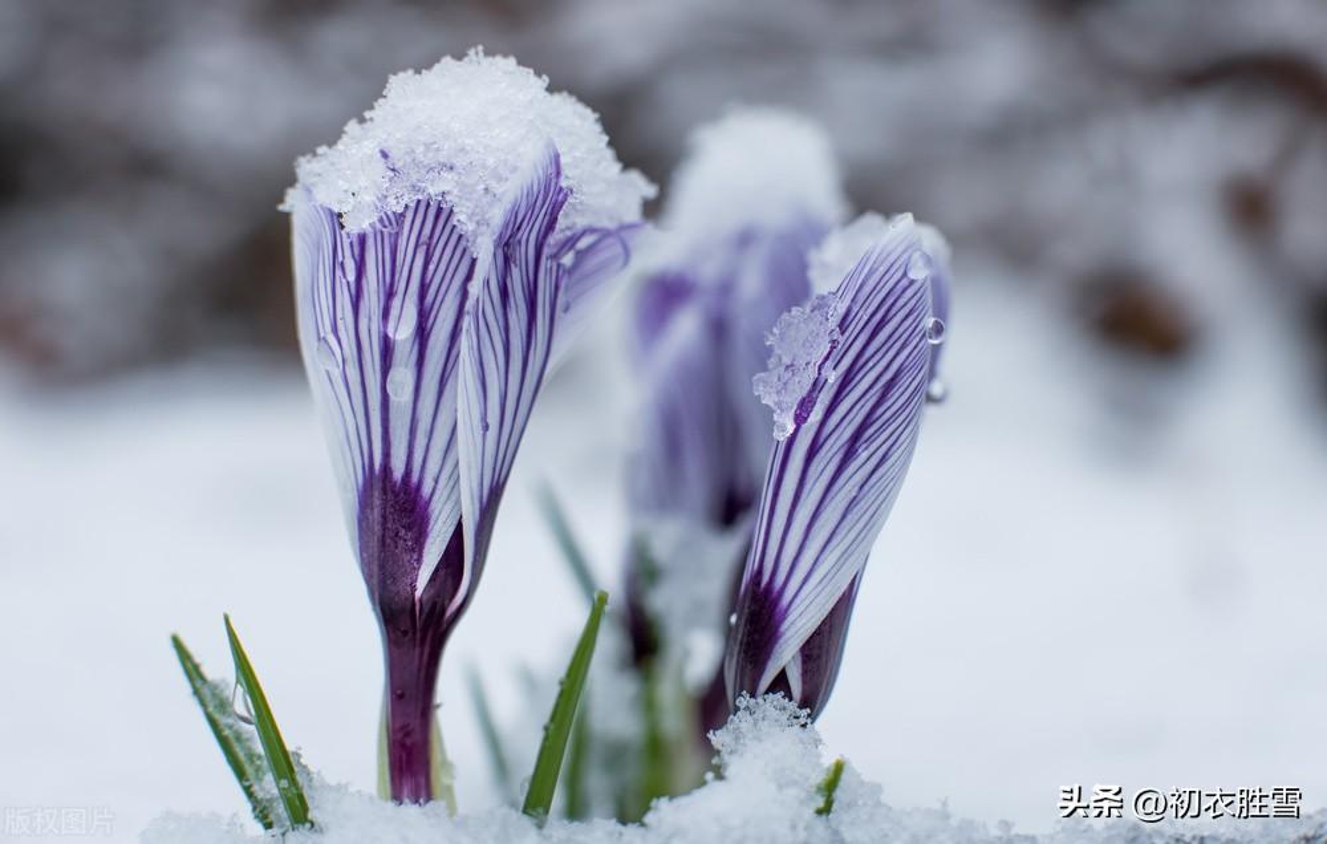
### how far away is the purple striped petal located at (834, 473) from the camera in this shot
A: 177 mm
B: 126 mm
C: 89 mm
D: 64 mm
A

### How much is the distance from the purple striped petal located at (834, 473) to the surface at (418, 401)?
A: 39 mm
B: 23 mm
A

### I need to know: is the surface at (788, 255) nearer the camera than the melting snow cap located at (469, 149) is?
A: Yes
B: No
B

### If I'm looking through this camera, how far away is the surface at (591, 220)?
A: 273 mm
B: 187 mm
B

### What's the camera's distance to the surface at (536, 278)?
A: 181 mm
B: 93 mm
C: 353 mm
A

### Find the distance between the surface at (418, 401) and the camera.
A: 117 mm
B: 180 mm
B

